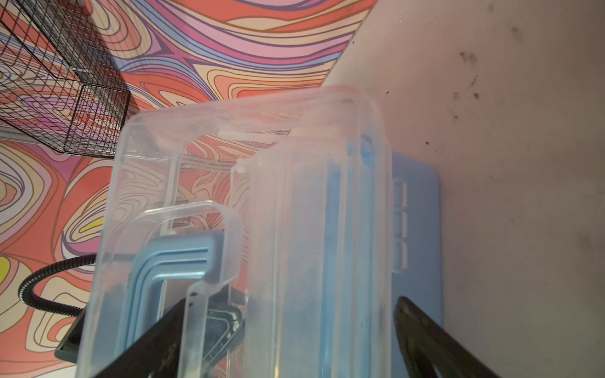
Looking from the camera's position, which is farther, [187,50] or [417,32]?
[187,50]

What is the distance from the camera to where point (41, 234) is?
698 millimetres

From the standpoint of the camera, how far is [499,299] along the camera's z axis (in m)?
0.122

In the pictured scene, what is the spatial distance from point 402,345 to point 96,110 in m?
0.696

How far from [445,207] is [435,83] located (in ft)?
0.320

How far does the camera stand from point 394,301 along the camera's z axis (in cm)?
13.6

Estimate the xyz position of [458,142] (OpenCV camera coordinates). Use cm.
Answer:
(12.3, -3.2, 15.4)

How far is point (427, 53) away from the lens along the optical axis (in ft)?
0.618

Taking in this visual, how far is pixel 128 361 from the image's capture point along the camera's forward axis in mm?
62

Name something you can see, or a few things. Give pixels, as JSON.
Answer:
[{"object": "blue C-shaped handle", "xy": [176, 255]}]

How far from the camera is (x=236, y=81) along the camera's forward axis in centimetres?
48.0

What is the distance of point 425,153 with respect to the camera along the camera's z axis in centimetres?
17.9

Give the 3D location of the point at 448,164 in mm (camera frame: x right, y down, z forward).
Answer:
(119, -17, 159)

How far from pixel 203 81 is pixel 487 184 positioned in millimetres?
534

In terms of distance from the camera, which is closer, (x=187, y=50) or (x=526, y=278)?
(x=526, y=278)

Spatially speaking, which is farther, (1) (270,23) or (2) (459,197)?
(1) (270,23)

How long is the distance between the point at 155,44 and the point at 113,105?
0.196m

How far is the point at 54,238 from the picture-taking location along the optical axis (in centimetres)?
70.7
